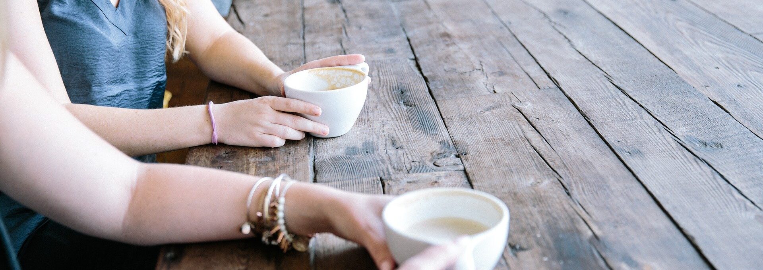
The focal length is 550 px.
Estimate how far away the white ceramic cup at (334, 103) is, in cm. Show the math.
Endpoints: (284, 89), (368, 89)
Real size: about 12.5 cm
Size in the image = 368 - 284 = 84 px
Distance = focal length * real size / size in the image = 550 * 12.5 / 84 = 81.8 cm
